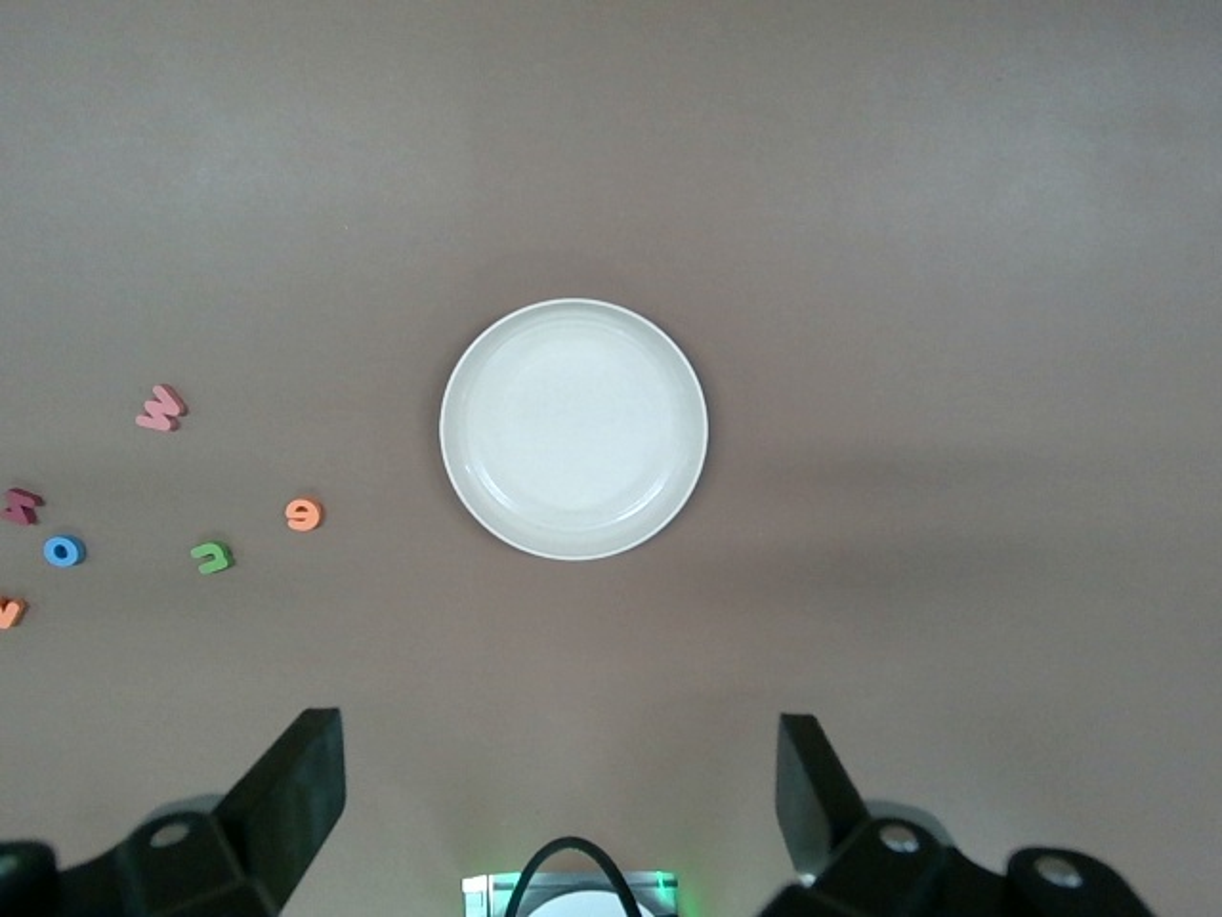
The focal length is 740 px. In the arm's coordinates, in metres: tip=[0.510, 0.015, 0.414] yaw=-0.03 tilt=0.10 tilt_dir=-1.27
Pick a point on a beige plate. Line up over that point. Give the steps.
Beige plate: at (575, 430)
Going straight down, the gripper lands at: (577, 424)
Error right in the image ≈ -0.001 m
Error up in the image ≈ -0.005 m
Image right, in the arm's axes = (cos(yaw), sin(yaw)) = (cos(-0.03), sin(-0.03)) = (1.000, -0.030)
Image up, in the arm's axes = (-sin(yaw), cos(yaw)) = (0.030, 1.000)
Move = error right * image right + error up * image up = -0.001 * (1.000, -0.030) + (-0.005) * (0.030, 1.000) = (-0.001, -0.005) m
Target = tip + move = (0.510, 0.015) + (-0.001, -0.005) = (0.509, 0.010) m
Distance to move = sqrt((-0.001)^2 + (-0.005)^2) = 0.005 m
Lined up to begin with (within 0.02 m)? 0.005 < 0.02, so yes
